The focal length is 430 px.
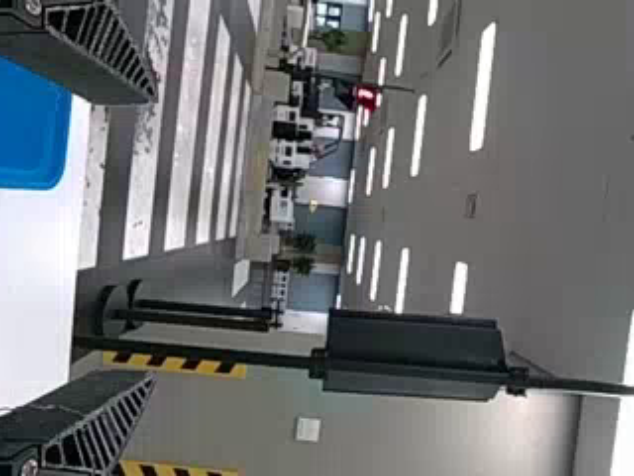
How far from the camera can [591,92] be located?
2542 millimetres

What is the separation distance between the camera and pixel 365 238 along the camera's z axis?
10.34 metres

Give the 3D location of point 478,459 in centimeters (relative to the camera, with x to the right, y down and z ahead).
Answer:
(86.9, 119.2, 229.9)

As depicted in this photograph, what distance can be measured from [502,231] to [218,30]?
3.17 metres

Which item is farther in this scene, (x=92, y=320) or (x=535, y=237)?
(x=535, y=237)

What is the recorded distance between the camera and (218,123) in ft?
14.56

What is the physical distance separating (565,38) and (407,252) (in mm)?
3956

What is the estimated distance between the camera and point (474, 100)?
4.39m

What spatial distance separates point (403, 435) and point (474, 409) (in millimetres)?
410

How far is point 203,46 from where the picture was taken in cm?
358.9

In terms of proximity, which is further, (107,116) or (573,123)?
(573,123)

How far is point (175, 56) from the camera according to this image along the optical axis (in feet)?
9.75

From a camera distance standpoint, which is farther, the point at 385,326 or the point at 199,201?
the point at 199,201

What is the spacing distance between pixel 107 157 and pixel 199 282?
7.566 ft

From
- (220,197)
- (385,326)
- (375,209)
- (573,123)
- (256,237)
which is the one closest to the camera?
(385,326)

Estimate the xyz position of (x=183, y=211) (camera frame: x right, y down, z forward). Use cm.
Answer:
(-108.4, -21.8, 347.9)

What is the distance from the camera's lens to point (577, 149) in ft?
8.63

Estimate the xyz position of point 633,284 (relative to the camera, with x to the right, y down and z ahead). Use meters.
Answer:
(1.546, 0.228, 2.079)

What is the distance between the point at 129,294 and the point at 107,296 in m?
0.34

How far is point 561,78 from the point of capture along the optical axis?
2867 mm

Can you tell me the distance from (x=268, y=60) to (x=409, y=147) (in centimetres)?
266.1

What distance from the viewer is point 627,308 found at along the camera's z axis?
210.0 cm

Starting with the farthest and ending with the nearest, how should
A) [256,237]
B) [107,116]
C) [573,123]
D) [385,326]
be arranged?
[256,237] > [573,123] > [107,116] > [385,326]
